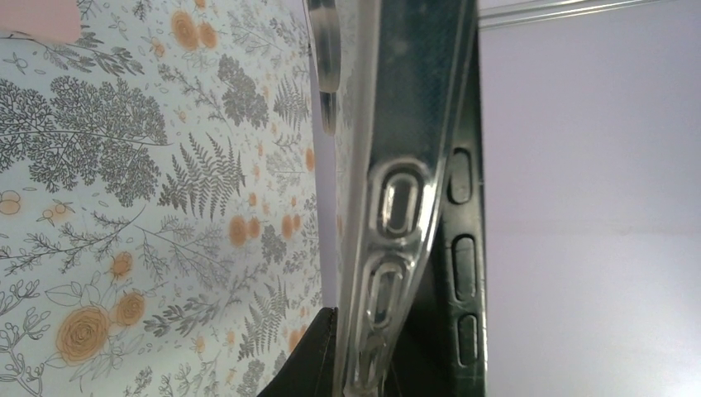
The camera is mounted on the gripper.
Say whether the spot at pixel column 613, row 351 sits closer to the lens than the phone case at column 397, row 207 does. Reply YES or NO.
NO
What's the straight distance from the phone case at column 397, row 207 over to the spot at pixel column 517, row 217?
approx. 73.9 cm
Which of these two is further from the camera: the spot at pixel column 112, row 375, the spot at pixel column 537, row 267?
the spot at pixel column 537, row 267
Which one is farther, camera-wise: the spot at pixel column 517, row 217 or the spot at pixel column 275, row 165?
the spot at pixel column 517, row 217
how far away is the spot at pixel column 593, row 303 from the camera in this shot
approx. 68.2 cm
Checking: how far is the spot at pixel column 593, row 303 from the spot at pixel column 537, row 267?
approx. 11.9 cm
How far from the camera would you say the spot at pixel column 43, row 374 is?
approx. 23.5 cm
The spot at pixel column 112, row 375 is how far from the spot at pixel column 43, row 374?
approx. 5.5 cm
